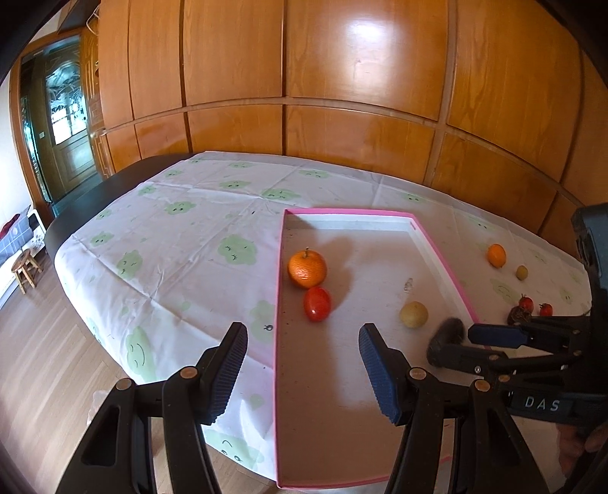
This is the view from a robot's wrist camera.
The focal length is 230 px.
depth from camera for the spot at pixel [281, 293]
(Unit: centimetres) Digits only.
22.7
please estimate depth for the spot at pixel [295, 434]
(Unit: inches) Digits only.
5.4
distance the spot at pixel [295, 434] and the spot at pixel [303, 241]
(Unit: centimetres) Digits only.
22.4
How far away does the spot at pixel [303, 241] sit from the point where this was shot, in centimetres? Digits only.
30.0
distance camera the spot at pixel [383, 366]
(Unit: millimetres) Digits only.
80
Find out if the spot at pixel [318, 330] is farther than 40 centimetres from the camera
no
